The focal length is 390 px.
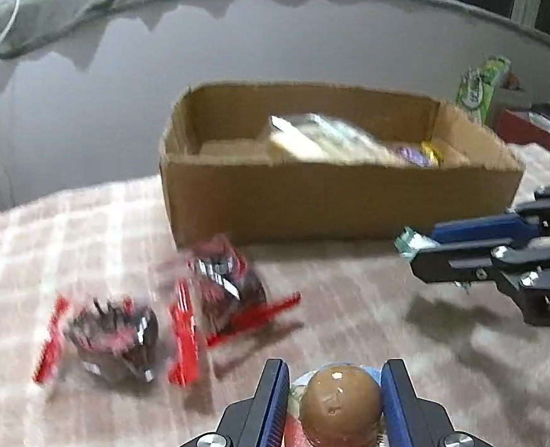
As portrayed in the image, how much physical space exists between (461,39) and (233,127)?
772 millimetres

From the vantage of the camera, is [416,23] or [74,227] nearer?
[74,227]

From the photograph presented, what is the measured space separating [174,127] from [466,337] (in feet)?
0.810

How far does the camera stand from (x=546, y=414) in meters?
0.144

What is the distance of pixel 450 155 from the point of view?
354mm

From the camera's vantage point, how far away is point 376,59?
2.597 ft

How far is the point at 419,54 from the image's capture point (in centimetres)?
81.6

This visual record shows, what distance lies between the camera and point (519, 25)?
2.778 ft

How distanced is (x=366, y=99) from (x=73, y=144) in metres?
0.560

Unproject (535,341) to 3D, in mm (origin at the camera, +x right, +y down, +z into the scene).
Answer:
(155, 68, 185)

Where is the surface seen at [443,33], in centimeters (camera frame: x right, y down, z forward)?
(38.7, -48.0, 80.0)

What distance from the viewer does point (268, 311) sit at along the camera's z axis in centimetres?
18.9

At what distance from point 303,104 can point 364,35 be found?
505mm

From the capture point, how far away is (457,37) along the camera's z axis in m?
0.817

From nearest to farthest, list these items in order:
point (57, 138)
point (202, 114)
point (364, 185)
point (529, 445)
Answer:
point (529, 445) < point (364, 185) < point (202, 114) < point (57, 138)

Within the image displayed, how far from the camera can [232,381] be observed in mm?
172

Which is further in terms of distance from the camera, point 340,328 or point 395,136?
point 395,136

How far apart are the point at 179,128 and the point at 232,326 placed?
18.7 cm

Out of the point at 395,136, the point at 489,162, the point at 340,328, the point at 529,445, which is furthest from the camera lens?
the point at 395,136

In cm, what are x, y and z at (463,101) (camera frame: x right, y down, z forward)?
(48.7, -34.2, 90.9)

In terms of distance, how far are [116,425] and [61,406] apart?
3.3 centimetres

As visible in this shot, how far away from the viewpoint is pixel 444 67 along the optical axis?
0.859 m

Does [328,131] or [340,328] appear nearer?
[340,328]
